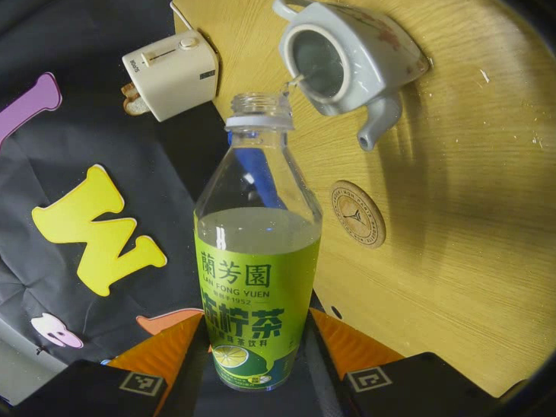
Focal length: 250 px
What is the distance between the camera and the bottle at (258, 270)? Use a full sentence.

From where the picture was taken, the bottle at (258, 270) is about 0.090 m away.

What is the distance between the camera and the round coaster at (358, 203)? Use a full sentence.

From where the picture was taken, the round coaster at (358, 203) is about 0.286 m away.

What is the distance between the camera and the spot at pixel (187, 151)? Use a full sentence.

From where the picture was taken, the spot at pixel (187, 151) is about 0.559 m away.

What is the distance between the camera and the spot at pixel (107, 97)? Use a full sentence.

From where the picture was taken, the spot at pixel (107, 97) is about 0.466 m away.

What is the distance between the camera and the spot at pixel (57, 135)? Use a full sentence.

From where the picture was taken, the spot at pixel (57, 135) is about 0.421 m away.

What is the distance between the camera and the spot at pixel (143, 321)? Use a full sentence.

From where the picture was taken, the spot at pixel (143, 321) is about 0.613 m away.

